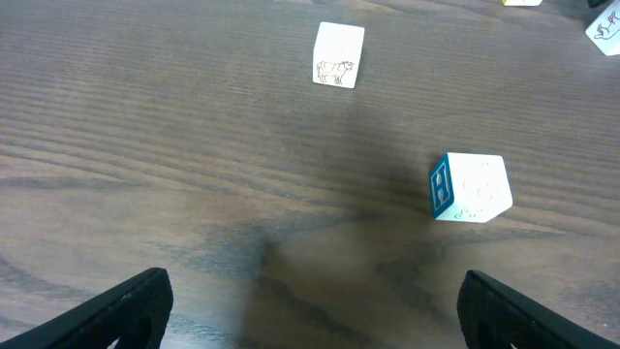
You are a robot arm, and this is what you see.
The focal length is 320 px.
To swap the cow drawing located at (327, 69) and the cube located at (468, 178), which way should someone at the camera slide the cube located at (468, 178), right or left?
left
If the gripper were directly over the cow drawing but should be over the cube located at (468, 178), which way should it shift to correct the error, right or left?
right
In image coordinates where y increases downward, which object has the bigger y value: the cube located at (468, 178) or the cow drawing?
the cube
